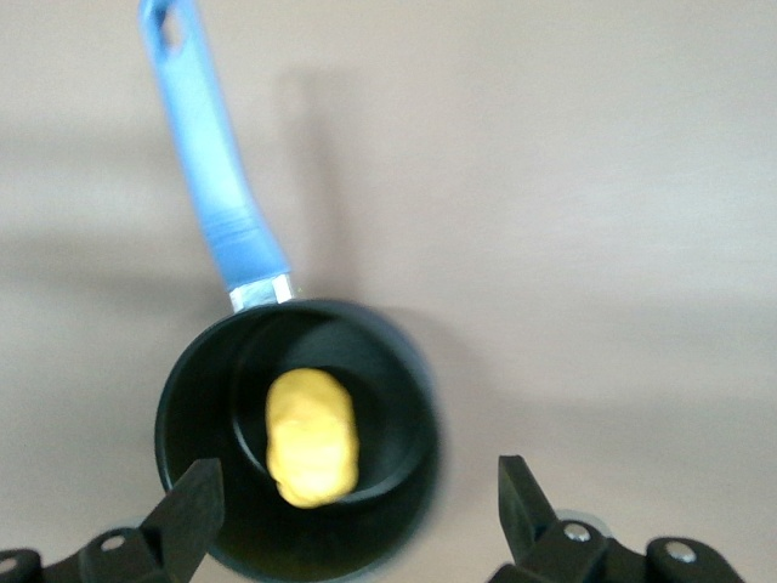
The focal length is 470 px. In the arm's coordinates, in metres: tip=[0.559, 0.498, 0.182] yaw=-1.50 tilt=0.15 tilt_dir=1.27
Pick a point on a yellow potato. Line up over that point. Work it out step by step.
Yellow potato: at (308, 418)
Spot straight below the gripper: (407, 360)
Gap right in the picture ≈ -0.058 m
Gap up in the picture ≈ -0.028 m
Picture right, in the arm's axes = (cos(yaw), sin(yaw)) = (cos(-1.50), sin(-1.50)) = (0.071, -0.997)
Picture up, in the arm's axes = (-sin(yaw), cos(yaw)) = (0.997, 0.071)
Move = gap right × picture right + gap up × picture up = -0.058 × (0.071, -0.997) + (-0.028) × (0.997, 0.071) = (-0.032, 0.056) m
Target = tip + move = (0.559, 0.498) + (-0.032, 0.056) = (0.527, 0.554) m
Length of the move = √((-0.032)² + 0.056²) = 0.064 m
Lined up already (within 0.02 m)? 0.064 ≥ 0.02, so no
